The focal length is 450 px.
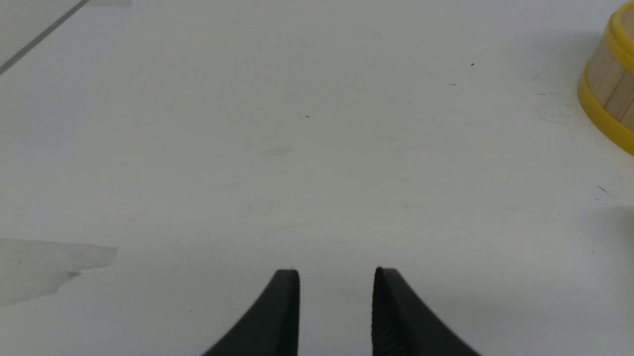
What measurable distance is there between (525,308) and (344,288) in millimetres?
96

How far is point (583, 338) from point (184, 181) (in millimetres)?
246

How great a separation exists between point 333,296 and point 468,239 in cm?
9.2

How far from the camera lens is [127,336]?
216mm

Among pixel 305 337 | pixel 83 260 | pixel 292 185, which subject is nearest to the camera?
pixel 305 337

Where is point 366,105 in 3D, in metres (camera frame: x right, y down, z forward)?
(0.039, -0.064, 0.368)

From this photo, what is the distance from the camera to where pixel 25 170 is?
29.5cm

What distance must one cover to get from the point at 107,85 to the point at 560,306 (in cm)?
36.1

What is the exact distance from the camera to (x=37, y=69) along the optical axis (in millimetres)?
384

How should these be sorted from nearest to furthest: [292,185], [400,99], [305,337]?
[305,337] → [292,185] → [400,99]

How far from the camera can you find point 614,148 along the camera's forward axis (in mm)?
341

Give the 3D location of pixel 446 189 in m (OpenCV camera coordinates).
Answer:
(0.085, 0.004, 0.300)

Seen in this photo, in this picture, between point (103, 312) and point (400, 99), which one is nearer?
point (103, 312)

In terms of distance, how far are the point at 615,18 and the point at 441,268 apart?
0.275 meters

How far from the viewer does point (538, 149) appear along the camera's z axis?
33.6 cm

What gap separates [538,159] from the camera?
0.327m

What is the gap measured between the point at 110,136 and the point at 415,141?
0.733ft

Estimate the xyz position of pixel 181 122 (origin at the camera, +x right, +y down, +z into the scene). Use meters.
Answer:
(-0.105, -0.047, 0.340)

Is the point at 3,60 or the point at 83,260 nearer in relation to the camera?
the point at 83,260

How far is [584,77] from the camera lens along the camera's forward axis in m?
0.389

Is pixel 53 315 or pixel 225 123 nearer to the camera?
pixel 53 315

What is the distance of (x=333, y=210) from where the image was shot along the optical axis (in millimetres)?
282

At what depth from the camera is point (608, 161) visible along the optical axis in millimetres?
330
